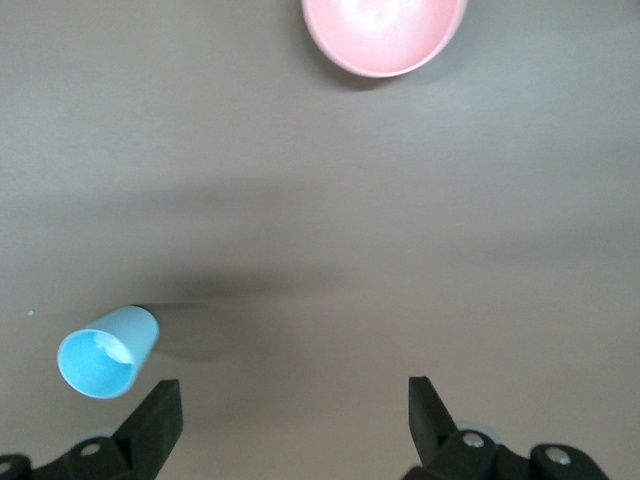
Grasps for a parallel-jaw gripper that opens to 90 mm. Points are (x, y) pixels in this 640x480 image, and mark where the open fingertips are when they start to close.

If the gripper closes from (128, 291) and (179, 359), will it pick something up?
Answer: No

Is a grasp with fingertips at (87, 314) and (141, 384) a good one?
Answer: Yes

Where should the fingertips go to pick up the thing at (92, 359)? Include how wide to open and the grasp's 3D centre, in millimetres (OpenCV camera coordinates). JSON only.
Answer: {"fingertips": [[73, 322], [143, 381]], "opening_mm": 90, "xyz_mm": [-215, 112, 387]}

